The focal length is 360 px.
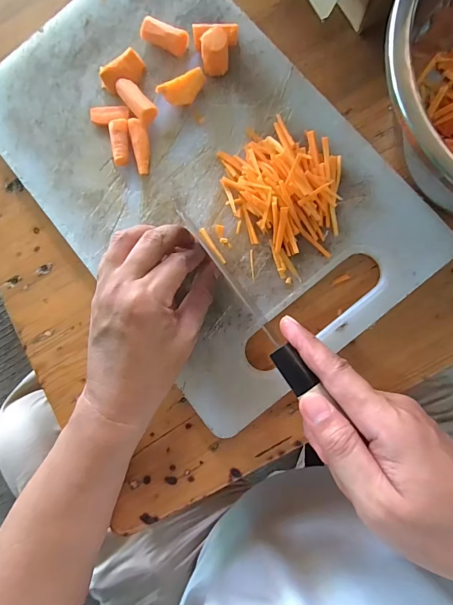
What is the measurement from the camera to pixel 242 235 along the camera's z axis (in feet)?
0.99

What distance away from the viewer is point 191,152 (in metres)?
0.32

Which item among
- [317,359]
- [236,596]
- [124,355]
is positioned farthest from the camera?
[236,596]

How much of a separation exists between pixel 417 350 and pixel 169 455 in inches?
8.79

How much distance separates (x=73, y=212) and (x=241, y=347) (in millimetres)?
190

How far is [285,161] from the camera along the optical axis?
290 millimetres

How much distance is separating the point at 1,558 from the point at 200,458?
16.4cm

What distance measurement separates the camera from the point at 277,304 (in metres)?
0.29

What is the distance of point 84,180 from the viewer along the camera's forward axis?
0.32 metres

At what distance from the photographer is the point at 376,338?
0.965ft

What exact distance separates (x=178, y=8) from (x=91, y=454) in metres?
0.39

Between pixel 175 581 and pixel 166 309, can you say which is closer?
pixel 166 309

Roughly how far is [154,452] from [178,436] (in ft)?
0.08

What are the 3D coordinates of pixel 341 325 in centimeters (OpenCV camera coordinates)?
(9.2, 1.8, 28.6)

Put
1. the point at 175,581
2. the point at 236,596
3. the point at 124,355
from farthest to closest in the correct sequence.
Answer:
1. the point at 175,581
2. the point at 236,596
3. the point at 124,355

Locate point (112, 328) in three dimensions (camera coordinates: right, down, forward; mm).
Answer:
(-76, 17, 240)

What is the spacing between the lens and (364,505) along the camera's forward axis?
18.2cm

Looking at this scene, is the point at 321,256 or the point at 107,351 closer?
the point at 107,351

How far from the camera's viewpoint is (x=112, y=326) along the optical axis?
9.40 inches

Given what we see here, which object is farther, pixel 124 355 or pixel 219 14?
pixel 219 14

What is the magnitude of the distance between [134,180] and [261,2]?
206 millimetres

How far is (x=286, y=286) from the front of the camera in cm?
29.4

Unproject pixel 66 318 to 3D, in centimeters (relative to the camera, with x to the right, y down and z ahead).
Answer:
(-14.5, 1.5, 32.4)
